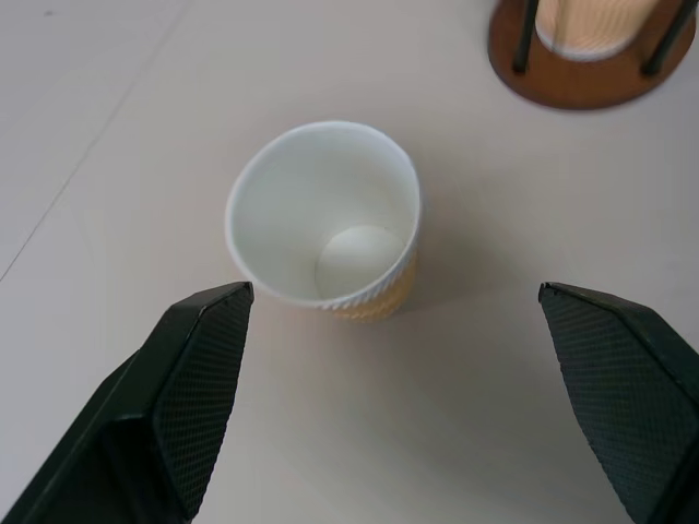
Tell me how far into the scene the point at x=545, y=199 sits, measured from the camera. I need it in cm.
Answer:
23.7
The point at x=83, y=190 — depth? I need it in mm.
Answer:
331
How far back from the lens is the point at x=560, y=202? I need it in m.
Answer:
0.235
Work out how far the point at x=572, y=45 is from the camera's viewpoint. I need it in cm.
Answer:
24.2
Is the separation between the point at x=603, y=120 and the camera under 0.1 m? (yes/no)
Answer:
No.
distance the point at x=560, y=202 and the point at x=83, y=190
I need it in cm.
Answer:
33.7
